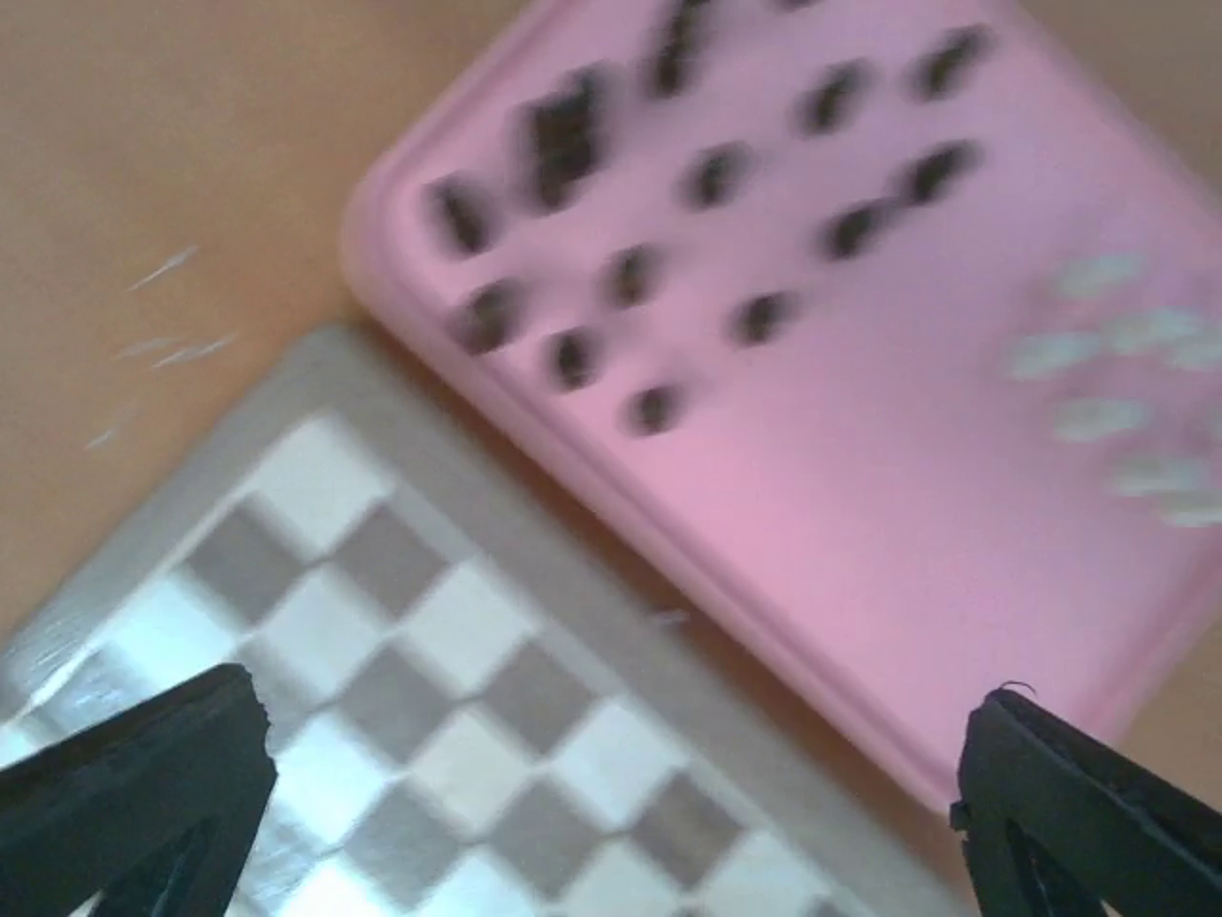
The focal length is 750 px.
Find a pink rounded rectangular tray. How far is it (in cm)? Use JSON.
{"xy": [898, 554], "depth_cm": 25.8}
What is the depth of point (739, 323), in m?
0.256
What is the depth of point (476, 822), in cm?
22.3
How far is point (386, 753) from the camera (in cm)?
22.2
